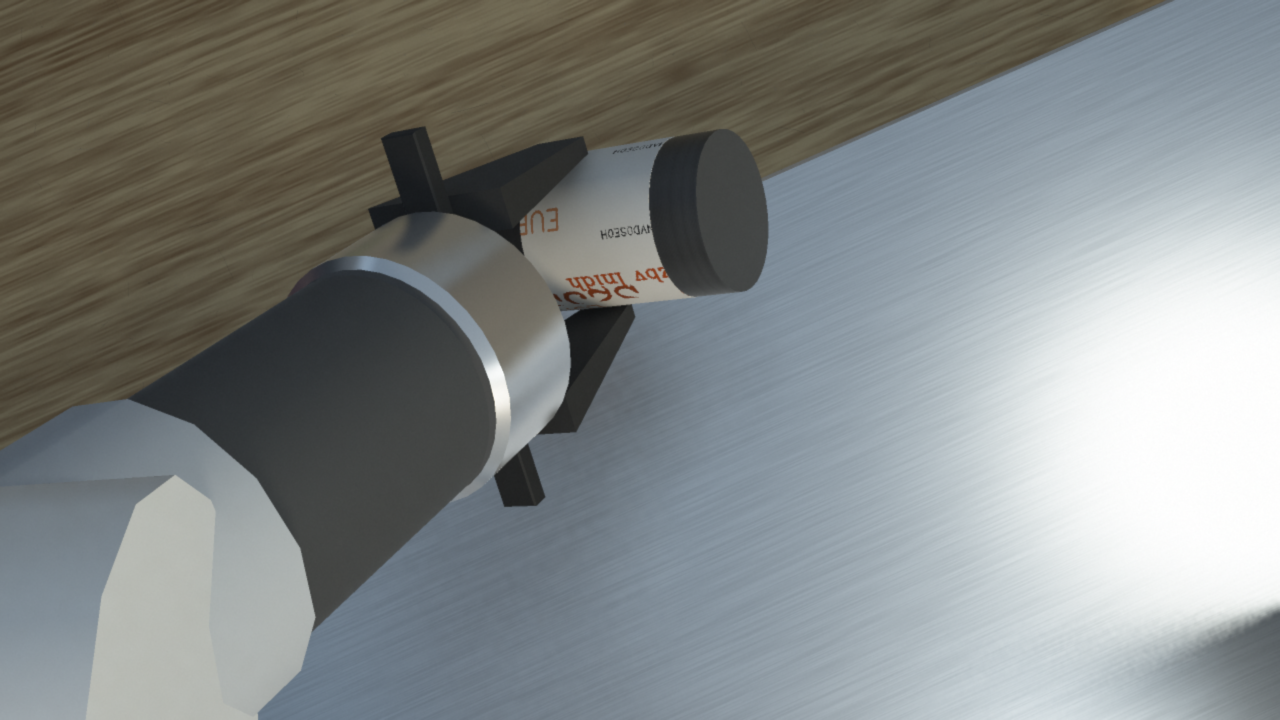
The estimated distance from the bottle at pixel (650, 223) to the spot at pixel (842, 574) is 299 millimetres.
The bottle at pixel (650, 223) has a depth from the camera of 426 millimetres.
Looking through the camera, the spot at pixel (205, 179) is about 1446 millimetres away.
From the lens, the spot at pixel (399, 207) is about 401 millimetres away.
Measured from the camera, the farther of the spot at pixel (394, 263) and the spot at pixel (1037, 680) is the spot at pixel (1037, 680).
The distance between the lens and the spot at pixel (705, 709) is 673 millimetres.
